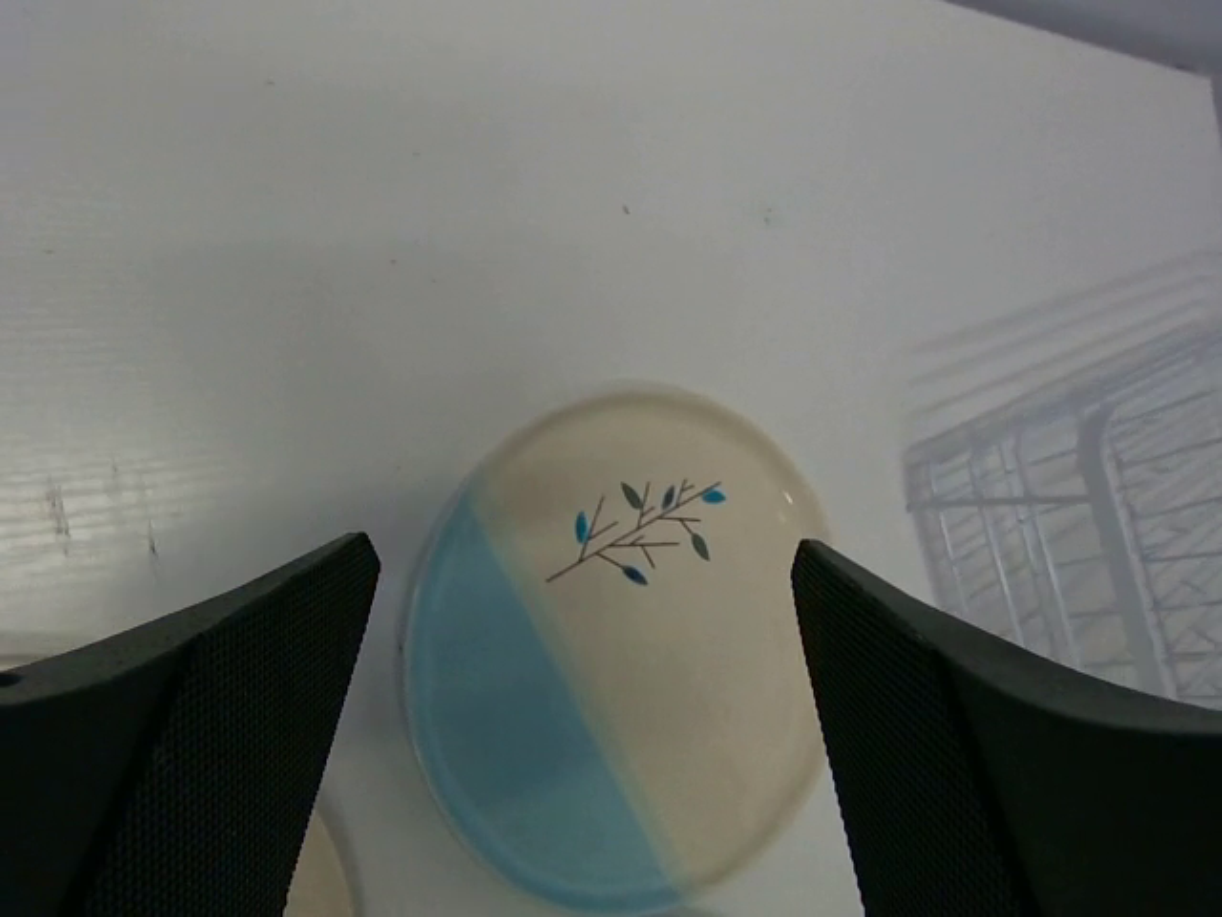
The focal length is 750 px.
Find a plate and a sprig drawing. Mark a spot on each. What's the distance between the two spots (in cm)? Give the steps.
Plate: pixel (608, 705), depth ≈ 30.1 cm
Sprig drawing: pixel (634, 545), depth ≈ 31.3 cm
Gap across the image ≈ 6.4 cm
Depth gap = 31.3 − 30.1 = 1.2 cm
Distance = √(gap across the image² + depth gap²) = √(6.4² + 1.2²) = 6.5 cm
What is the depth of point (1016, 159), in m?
0.46
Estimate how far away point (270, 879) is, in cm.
10.5
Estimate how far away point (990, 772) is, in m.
0.07
